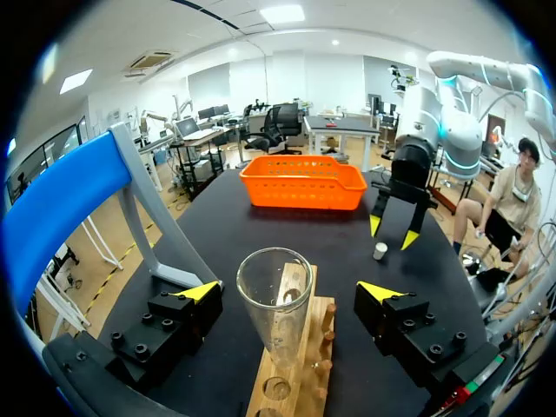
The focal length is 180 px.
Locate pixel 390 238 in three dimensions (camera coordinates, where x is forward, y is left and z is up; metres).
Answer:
(0.340, -0.216, -0.045)

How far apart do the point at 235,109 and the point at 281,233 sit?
18.346 ft

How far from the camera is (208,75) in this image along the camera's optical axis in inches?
159.93

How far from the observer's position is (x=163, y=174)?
308.7 centimetres

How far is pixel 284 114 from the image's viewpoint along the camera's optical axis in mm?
2825

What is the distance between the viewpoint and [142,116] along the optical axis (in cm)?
161.4

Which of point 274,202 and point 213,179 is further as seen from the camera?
point 213,179

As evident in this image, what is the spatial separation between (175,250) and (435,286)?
1.353ft

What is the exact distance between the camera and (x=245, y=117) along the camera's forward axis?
7.299ft

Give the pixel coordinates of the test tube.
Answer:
(274, 306)

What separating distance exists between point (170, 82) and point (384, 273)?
6630 mm

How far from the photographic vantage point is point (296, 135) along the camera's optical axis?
2806mm

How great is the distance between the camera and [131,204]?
7.37 inches

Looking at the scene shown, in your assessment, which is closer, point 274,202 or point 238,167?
point 274,202

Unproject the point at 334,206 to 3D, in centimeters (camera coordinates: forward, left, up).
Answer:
(42.1, -11.2, 2.5)

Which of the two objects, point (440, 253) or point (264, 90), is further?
point (264, 90)

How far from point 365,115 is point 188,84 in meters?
5.530

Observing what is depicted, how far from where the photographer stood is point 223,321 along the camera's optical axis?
221mm
